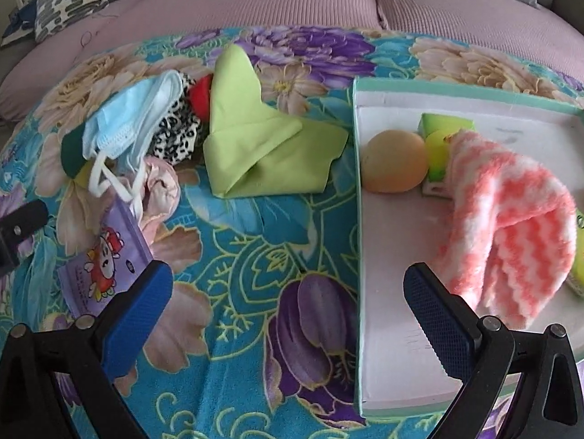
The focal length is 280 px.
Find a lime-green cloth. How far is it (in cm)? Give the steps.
Pixel: (256, 148)
Opposite edges: (210, 118), (347, 137)
Size in the image = √((347 - 210)² + (137 - 118)²) = 138 px
Physical size ≈ 10.8 cm
Depth = focal length × physical size / size in the image = 280 × 10.8 / 138 = 21.9 cm
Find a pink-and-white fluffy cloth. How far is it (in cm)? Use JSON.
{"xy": [508, 255], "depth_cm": 12.6}
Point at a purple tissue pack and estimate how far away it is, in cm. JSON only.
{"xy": [108, 269], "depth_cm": 14.8}
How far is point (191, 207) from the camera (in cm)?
20.1
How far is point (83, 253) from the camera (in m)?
0.171
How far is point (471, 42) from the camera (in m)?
0.321
